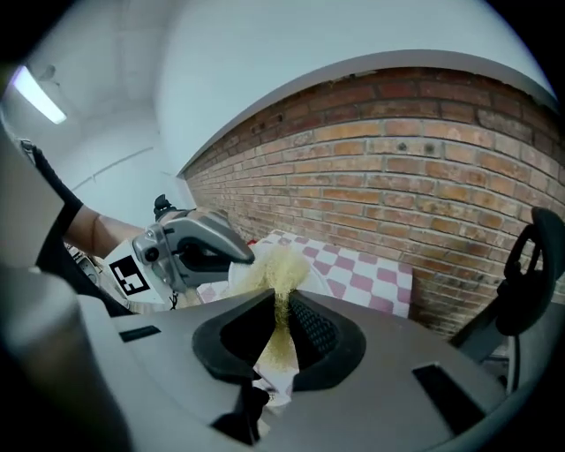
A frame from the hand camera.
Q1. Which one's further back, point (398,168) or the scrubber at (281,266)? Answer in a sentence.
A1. Looking at point (398,168) and the scrubber at (281,266), the one further back is point (398,168).

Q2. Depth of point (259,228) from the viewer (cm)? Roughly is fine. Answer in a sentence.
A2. Looking through the camera, point (259,228) is about 109 cm away.

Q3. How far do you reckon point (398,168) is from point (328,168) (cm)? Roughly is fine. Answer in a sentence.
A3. The Euclidean distance from point (398,168) to point (328,168) measures 25 cm.

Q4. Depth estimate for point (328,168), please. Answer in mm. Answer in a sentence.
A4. Point (328,168) has a depth from the camera of 485 mm.

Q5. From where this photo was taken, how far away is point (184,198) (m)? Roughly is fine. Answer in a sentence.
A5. In this image, the depth of point (184,198) is roughly 2.26 m.

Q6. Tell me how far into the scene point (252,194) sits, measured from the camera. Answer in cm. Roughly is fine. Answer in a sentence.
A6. Measured from the camera, point (252,194) is 92 cm away.

